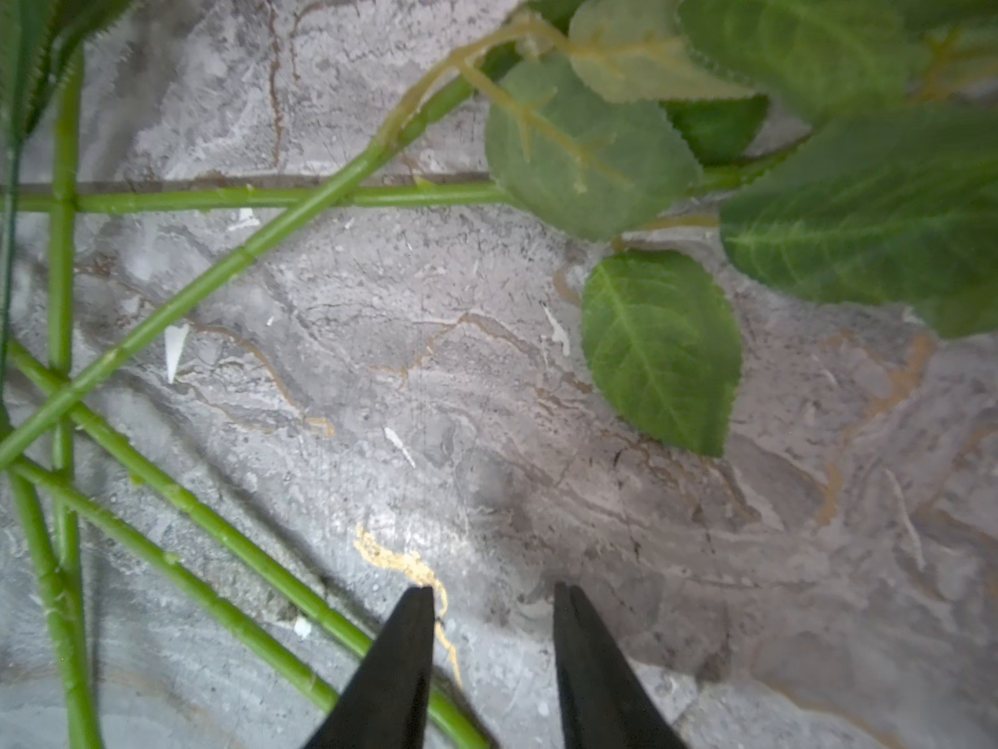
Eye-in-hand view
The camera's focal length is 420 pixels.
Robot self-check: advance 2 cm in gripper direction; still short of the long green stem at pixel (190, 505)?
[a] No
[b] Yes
[b] Yes
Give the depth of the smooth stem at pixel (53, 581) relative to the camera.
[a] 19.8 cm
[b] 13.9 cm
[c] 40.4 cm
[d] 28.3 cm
[b] 13.9 cm
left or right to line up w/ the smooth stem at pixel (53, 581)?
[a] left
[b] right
[a] left
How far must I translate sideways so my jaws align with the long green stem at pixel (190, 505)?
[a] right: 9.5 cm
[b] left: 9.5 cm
[b] left: 9.5 cm
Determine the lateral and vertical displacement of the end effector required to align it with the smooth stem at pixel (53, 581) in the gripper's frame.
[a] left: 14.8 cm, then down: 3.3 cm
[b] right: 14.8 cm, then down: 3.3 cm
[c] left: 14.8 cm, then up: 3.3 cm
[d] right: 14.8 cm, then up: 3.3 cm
[a] left: 14.8 cm, then down: 3.3 cm
